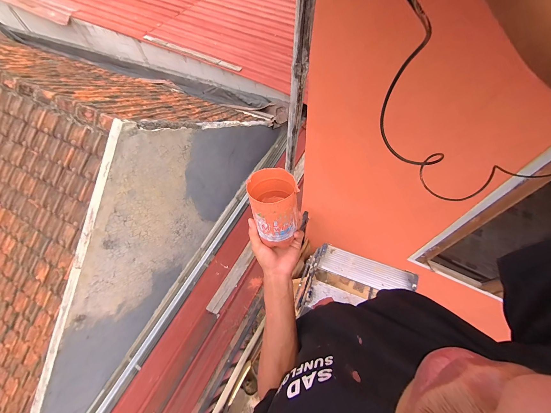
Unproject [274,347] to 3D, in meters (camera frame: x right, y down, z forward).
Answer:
(0.000, 0.256, 0.430)

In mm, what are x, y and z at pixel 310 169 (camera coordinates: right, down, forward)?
(283, -295, 1881)

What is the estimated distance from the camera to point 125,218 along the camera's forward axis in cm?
215.0

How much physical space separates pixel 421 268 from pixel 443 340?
6.384 ft

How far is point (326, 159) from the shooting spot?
1.762 m

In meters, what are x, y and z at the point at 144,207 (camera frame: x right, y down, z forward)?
(-1.257, 0.008, 2.272)

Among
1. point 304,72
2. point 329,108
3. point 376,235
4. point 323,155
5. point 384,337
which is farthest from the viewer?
point 376,235

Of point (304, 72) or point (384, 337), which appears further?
point (304, 72)

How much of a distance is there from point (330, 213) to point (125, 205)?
1.805m

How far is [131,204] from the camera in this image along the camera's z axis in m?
2.133

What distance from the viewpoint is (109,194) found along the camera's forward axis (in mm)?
1901

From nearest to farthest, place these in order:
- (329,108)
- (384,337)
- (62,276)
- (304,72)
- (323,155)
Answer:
(384,337) < (304,72) < (329,108) < (323,155) < (62,276)

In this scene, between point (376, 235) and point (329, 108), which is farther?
point (376, 235)

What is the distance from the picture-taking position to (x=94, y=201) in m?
1.872

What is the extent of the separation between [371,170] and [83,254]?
2396 millimetres

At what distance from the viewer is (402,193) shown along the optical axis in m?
1.584

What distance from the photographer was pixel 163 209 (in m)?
2.492

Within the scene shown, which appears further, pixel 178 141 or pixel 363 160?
pixel 178 141

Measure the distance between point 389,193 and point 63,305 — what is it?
2.867m

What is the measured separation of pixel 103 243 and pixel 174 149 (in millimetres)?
1062

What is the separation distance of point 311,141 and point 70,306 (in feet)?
8.099

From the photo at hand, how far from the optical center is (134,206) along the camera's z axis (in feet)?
7.110

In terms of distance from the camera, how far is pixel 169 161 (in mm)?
2348
